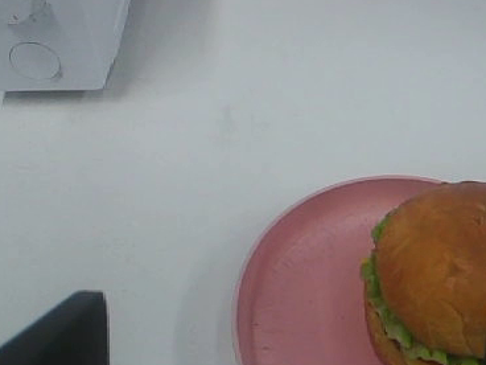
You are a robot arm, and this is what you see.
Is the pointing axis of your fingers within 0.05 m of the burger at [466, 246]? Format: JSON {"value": false}
